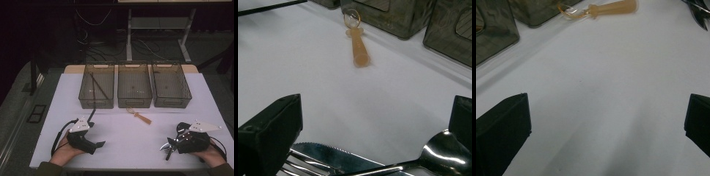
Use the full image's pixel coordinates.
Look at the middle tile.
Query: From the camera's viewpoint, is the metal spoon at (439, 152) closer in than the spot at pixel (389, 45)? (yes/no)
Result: Yes.
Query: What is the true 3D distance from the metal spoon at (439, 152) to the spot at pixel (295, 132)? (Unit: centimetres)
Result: 10.5
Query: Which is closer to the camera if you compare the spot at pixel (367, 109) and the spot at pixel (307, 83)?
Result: spot at pixel (367, 109)
